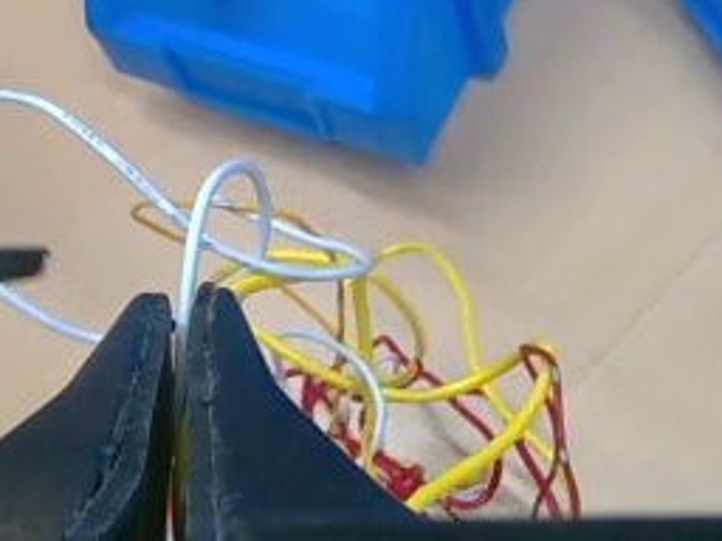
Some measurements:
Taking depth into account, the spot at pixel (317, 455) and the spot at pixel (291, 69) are 326 mm apart.
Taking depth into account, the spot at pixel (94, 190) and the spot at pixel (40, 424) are 388 mm apart.
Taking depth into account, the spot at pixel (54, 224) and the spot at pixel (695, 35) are 270 mm apart.
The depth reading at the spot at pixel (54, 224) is 468 mm.
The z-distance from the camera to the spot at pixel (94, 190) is 471 mm.
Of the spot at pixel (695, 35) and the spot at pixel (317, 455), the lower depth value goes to the spot at pixel (317, 455).
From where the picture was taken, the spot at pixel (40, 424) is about 96 mm away.
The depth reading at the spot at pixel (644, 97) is 429 mm.
